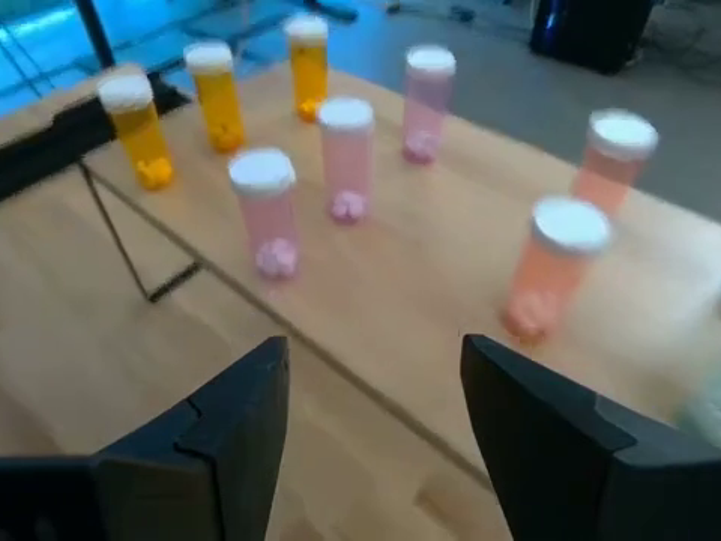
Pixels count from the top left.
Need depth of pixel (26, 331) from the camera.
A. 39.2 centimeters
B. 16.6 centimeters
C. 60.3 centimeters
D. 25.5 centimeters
A
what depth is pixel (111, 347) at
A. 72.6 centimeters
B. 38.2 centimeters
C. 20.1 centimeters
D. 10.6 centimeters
B
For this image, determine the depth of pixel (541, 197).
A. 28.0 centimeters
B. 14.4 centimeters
A
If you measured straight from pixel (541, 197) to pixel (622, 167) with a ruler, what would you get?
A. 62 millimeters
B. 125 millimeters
A
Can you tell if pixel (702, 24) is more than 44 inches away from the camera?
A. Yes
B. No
A
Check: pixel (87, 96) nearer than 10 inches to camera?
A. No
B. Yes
A
